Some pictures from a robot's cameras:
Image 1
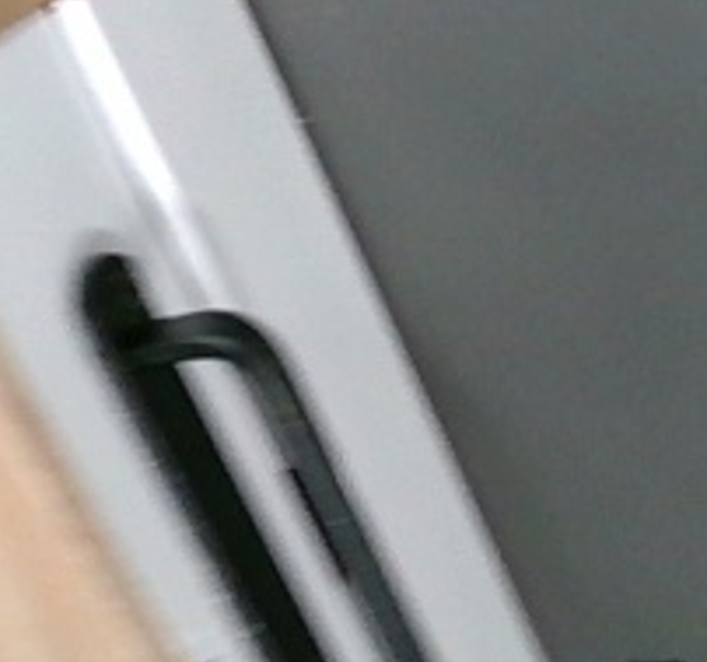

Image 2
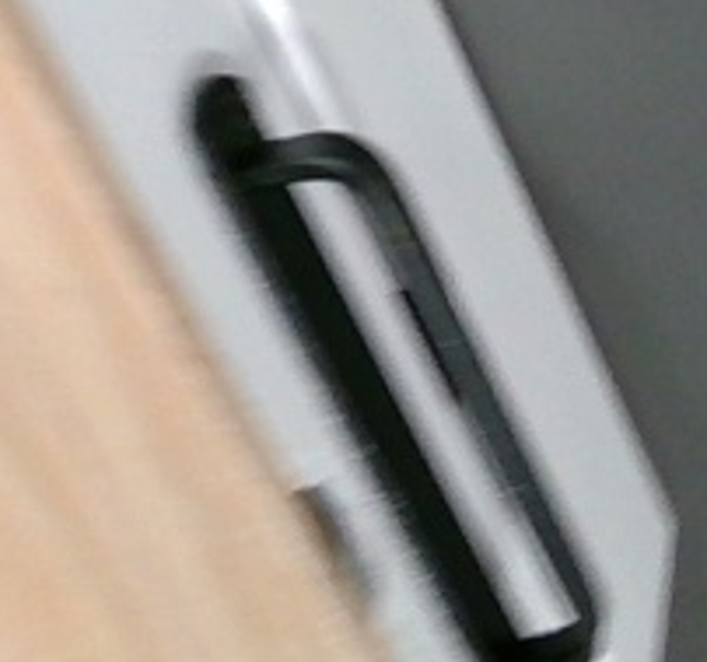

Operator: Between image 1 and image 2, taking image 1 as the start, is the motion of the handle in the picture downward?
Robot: no
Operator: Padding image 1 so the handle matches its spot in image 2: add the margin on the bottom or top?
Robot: bottom
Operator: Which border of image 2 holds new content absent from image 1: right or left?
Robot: left
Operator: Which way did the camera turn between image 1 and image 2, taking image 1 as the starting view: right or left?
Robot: left
